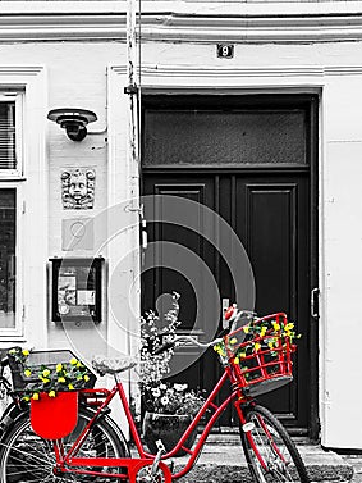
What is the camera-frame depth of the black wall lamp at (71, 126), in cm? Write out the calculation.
Opposite edges: (47, 117), (97, 117)
Actual span parallel to the image plane: about 39.1 cm
Apparent span = 97 - 47 = 50 px
Focal length: about 950 px
Distance from the camera = focal length * actual span / apparent span = 950 * 39.1 / 50 = 742.9 cm
